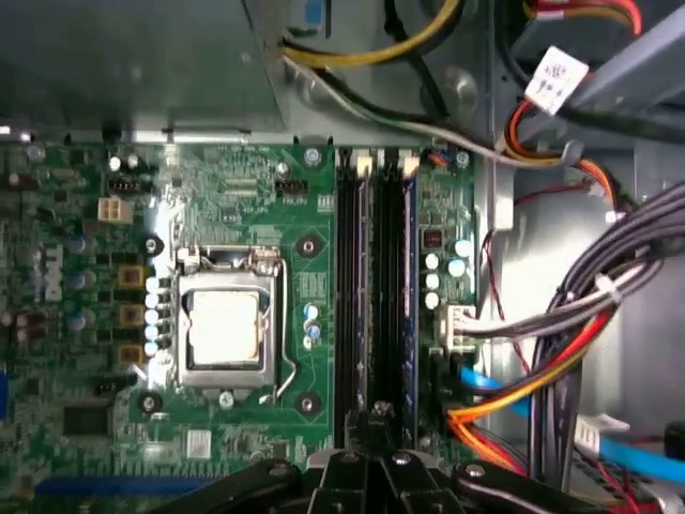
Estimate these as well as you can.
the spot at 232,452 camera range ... 0.201 metres
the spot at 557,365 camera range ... 0.154 metres
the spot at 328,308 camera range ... 0.204 metres
